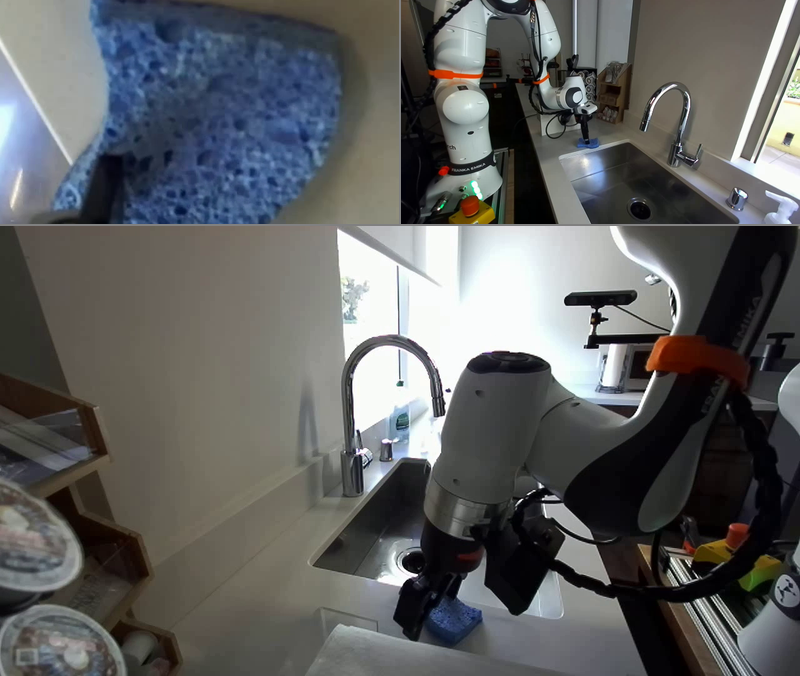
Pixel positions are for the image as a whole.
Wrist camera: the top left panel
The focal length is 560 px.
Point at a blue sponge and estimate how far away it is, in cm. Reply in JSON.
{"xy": [240, 138], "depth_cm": 15.9}
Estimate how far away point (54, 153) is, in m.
0.387
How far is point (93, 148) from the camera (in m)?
0.163
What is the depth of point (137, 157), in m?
0.162
